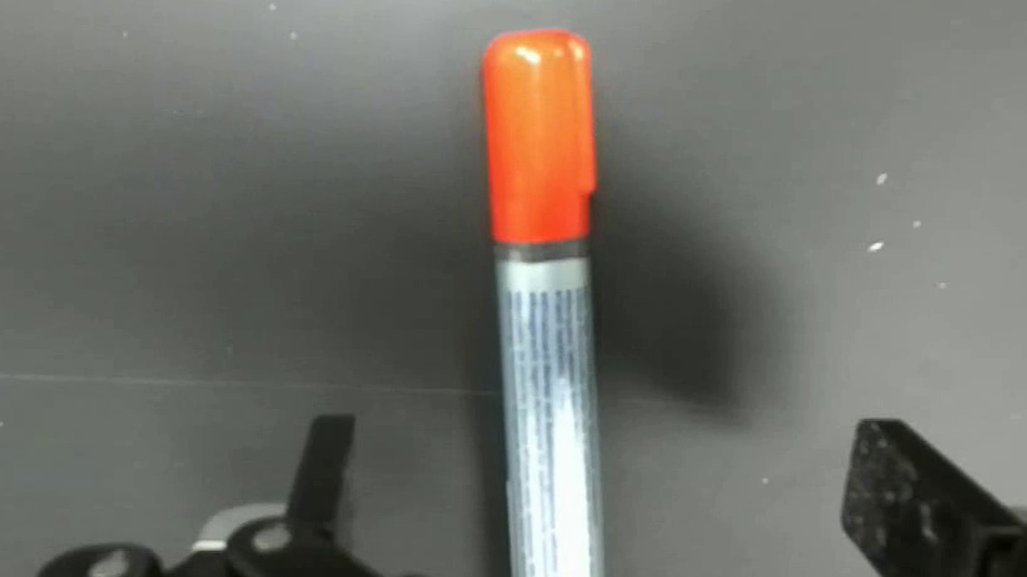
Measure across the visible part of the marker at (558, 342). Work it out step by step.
True span ≈ 1.8 cm
Endpoints: (501, 346), (593, 341)
Span in the image = sqrt((593 - 501)^2 + (346 - 341)^2) = 92 px
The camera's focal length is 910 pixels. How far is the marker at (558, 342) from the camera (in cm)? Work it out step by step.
Depth = focal length * true span / span in the image = 910 * 1.8 / 92 = 17.8 cm
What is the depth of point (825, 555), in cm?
20.1
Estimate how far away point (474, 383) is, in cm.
19.2
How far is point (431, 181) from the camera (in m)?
0.181
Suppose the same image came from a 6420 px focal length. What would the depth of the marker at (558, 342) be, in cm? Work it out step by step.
Depth = focal length * true span / span in the image = 6420 * 1.8 / 92 = 125.6 cm
